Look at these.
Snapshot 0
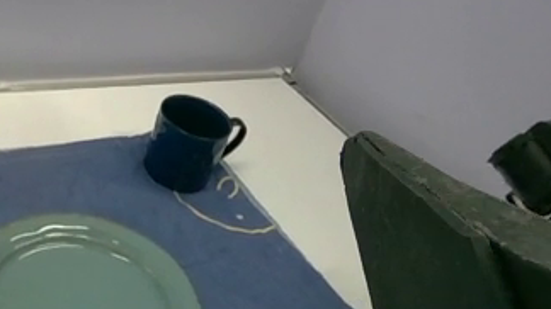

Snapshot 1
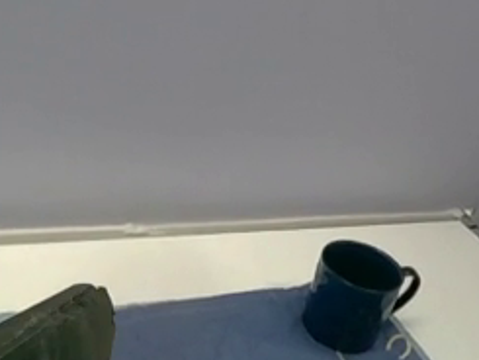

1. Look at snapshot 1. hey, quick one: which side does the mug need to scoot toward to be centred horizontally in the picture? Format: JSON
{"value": "left"}
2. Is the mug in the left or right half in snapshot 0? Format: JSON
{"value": "left"}
